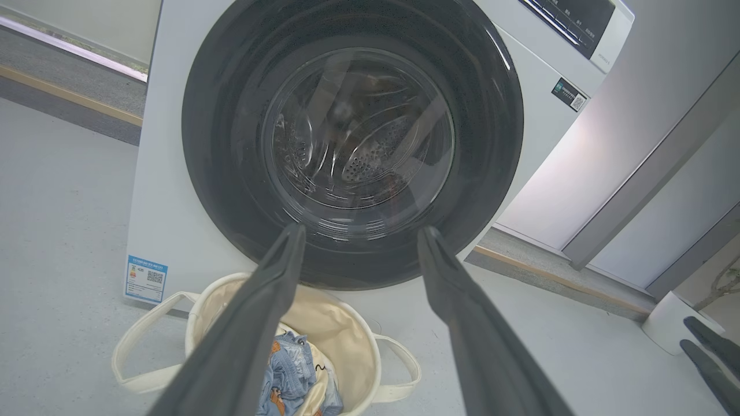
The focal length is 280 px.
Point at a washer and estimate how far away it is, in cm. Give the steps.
Position in the image: (361, 117)
Edges: (139, 151), (550, 151)
Span in the image = 550 - 139 = 411 px
Physical span ≈ 64.4 cm
Distance from the camera = focal length × physical span / span in the image = 280 × 64.4 / 411 = 43.9 cm
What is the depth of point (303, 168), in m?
0.505
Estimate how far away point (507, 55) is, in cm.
39.0
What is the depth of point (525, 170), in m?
0.494
